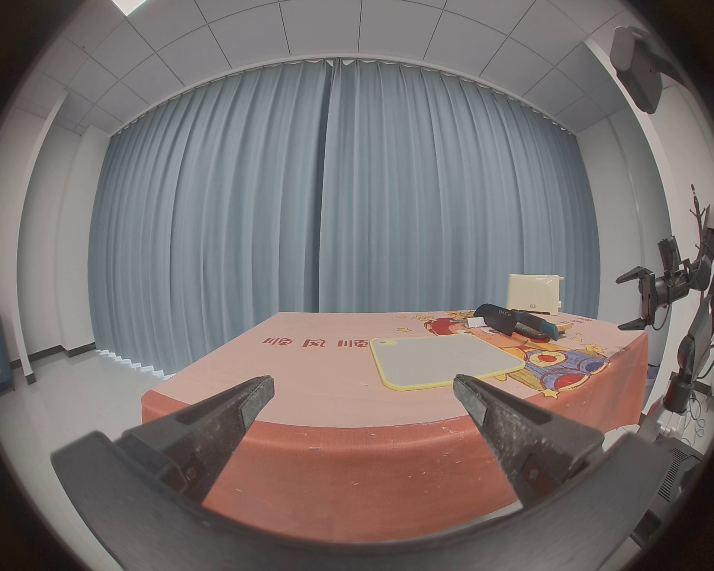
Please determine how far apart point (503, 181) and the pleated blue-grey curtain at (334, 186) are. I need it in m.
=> Approx. 1.346 meters
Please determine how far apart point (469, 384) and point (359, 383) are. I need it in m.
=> Approx. 0.195 meters
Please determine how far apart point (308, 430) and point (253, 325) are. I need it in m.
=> Approx. 1.223 meters
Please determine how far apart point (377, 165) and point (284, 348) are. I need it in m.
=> Approx. 1.258 meters
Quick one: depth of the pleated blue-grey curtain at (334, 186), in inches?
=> Approx. 45.0 inches
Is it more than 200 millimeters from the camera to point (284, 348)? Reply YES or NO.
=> YES
